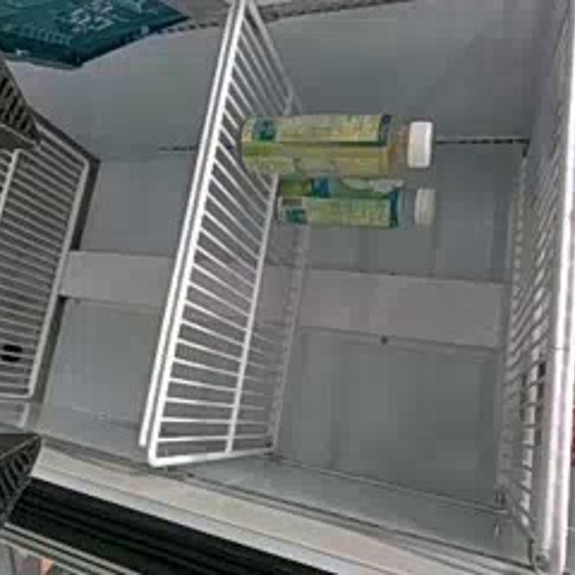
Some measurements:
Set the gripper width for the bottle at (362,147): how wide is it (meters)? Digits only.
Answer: 0.054
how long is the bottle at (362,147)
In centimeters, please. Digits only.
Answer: 17.6
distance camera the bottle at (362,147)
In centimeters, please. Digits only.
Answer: 46.6
